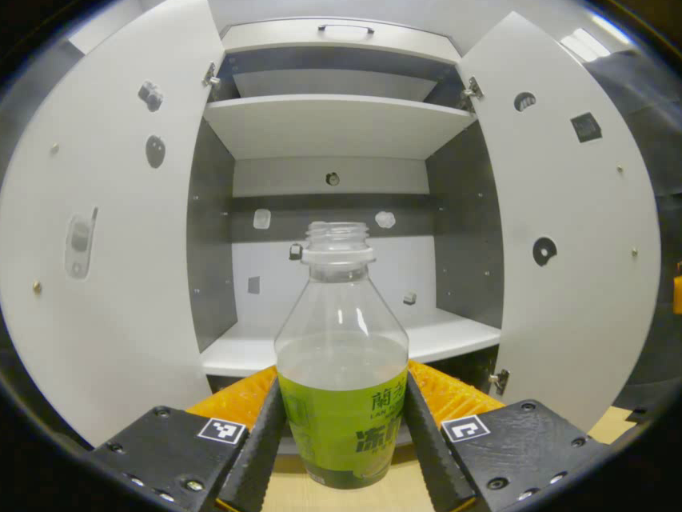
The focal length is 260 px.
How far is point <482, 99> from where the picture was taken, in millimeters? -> 320 mm
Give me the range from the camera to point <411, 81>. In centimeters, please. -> 44.3 cm
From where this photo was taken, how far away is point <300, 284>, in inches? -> 23.0 in
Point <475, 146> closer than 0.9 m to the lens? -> Yes
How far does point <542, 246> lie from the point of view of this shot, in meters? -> 0.265 m
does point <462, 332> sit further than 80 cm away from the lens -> No
